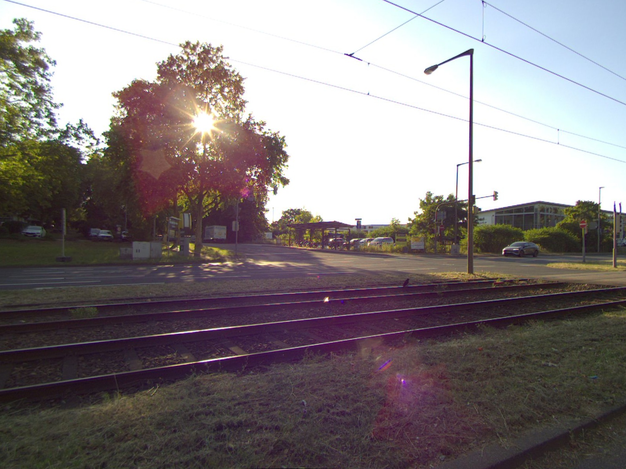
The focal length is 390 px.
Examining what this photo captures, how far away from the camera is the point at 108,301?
8.61m

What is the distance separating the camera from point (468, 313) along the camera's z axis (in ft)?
28.0

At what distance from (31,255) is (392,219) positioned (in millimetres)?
56287

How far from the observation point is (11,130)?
22.1m

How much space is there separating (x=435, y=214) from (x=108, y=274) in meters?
36.2

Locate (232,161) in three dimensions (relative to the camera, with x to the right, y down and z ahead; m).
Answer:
(-7.69, -6.77, 36.59)

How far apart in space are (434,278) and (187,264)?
1453cm

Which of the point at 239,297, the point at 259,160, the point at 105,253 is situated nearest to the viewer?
the point at 239,297

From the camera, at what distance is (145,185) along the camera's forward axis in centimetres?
3423

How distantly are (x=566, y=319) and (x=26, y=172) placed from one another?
34.0 m

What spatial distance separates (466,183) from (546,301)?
847 centimetres

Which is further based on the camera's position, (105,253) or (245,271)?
(105,253)

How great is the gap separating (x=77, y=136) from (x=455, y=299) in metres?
28.0

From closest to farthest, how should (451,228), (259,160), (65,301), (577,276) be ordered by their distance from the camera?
(65,301) → (577,276) → (259,160) → (451,228)

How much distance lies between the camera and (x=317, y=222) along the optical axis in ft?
177

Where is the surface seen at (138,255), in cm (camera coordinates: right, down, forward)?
(-1216, 137, 2623)

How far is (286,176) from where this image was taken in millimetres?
47145

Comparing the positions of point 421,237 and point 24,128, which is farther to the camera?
point 421,237

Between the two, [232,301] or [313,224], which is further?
[313,224]

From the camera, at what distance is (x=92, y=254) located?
2532cm

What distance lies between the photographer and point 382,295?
10494 millimetres

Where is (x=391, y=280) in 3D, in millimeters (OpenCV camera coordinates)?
(2772, 1556, 13841)

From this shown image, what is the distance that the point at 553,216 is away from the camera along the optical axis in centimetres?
7911
